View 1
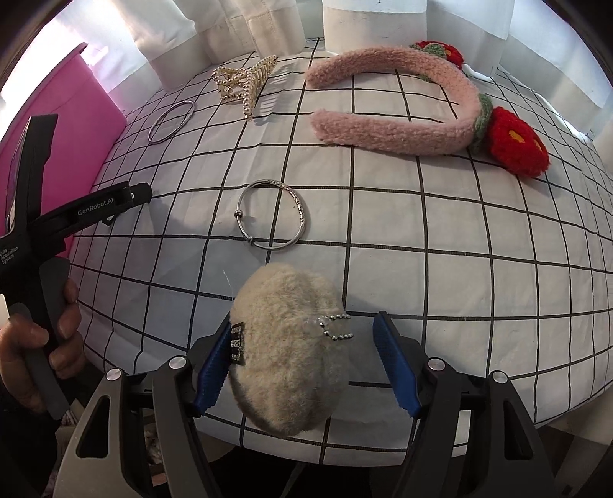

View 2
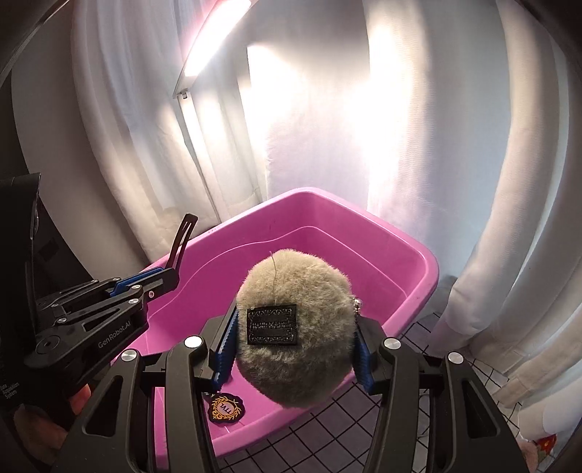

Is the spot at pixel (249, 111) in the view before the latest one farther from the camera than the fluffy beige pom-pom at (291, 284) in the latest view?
yes
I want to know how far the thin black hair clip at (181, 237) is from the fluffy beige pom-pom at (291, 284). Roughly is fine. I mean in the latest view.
about 127 millimeters
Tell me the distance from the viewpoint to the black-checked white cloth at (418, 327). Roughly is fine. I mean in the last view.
about 328 millimeters
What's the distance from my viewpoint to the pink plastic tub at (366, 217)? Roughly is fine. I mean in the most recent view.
about 266 millimeters
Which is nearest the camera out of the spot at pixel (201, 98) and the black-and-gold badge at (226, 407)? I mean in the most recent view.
the black-and-gold badge at (226, 407)
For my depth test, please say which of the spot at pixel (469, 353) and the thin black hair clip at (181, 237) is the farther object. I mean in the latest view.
the spot at pixel (469, 353)
